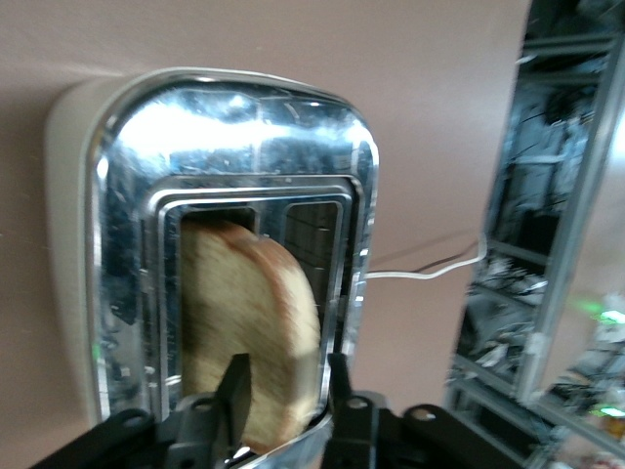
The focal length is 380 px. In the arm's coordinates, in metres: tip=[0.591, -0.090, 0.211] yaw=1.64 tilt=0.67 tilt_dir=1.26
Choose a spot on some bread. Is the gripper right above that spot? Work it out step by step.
Bread: at (248, 302)
Going straight down, the gripper lands at: (290, 373)
Gap right in the image ~ -0.008 m
Gap up in the image ~ 0.031 m
Image right, in the arm's axes = (cos(yaw), sin(yaw)) = (cos(1.64), sin(1.64)) = (-0.069, 0.998)
Image up, in the arm's axes = (-sin(yaw), cos(yaw)) = (-0.998, -0.069)
Move = gap right * image right + gap up * image up = -0.008 * (-0.069, 0.998) + 0.031 * (-0.998, -0.069) = (-0.030, -0.010) m
Goal = tip + move = (0.591, -0.090) + (-0.030, -0.010) = (0.561, -0.100) m
Distance to move = sqrt((-0.030)**2 + (-0.010)**2) = 0.032 m
Lined up (within 0.02 m)? 0.032 >= 0.02, so no
